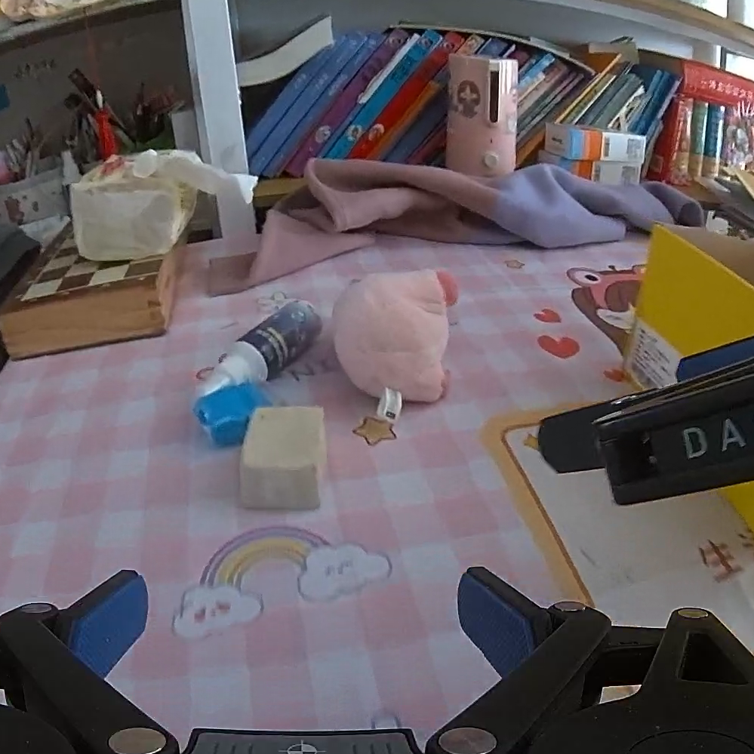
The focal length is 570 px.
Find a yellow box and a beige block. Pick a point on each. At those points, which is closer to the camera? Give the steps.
Yellow box: pixel (711, 289), depth ≈ 26.1 cm
Beige block: pixel (284, 456), depth ≈ 28.9 cm
Compare the depths: 26.1 < 28.9
Closer to the camera: yellow box
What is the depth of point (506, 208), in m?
0.519
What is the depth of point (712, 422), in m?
0.086
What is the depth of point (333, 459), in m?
0.327
